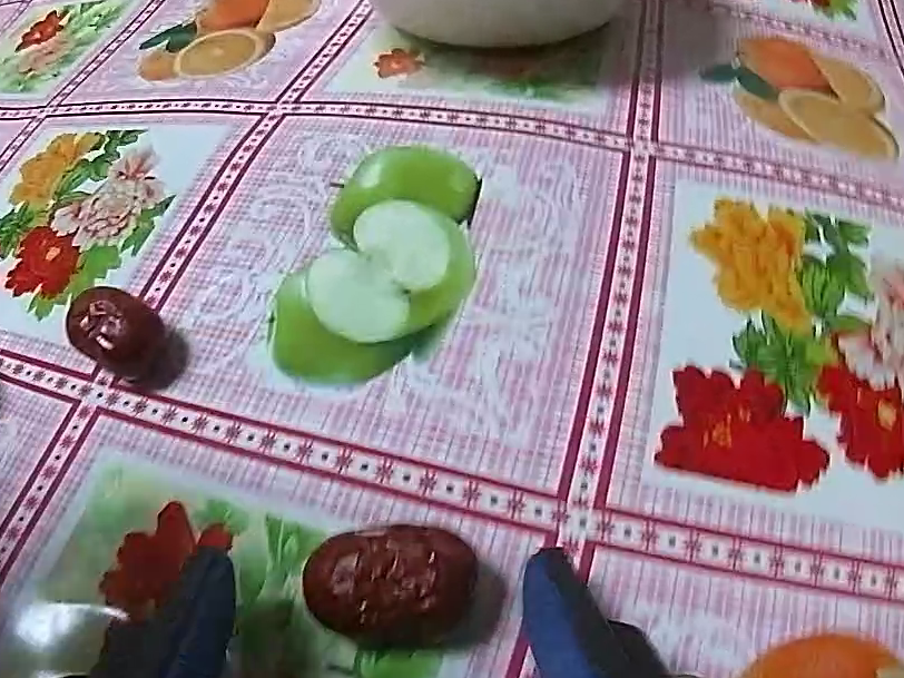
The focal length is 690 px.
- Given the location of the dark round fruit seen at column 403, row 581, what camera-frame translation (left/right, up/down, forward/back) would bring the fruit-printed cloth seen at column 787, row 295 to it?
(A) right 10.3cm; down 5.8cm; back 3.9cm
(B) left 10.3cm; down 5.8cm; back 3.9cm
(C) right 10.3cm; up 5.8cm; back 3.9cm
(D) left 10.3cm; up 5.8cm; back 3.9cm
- B
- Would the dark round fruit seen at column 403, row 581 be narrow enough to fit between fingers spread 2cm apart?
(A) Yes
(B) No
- B
